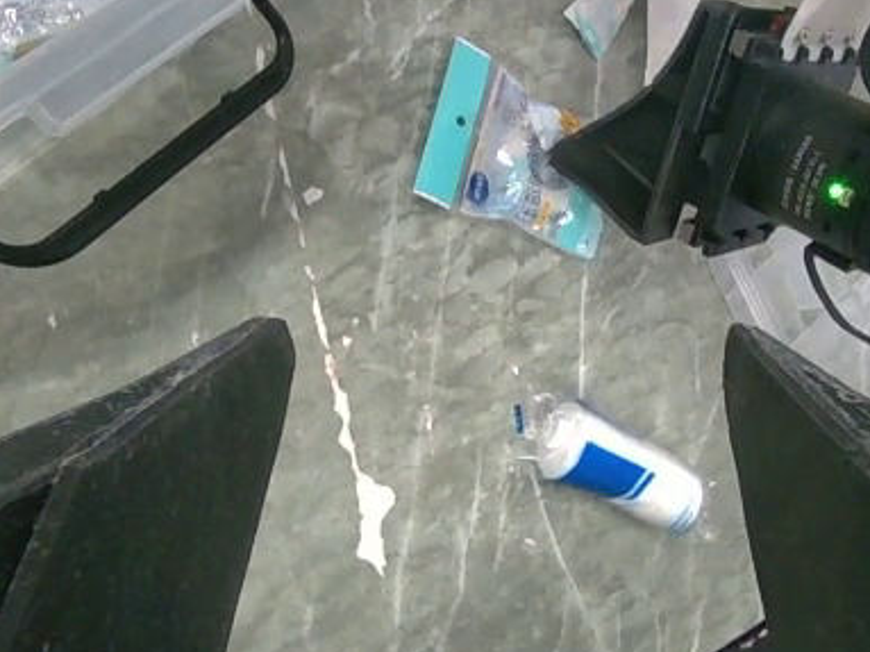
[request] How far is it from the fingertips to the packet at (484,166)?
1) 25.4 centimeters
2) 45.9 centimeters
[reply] 1
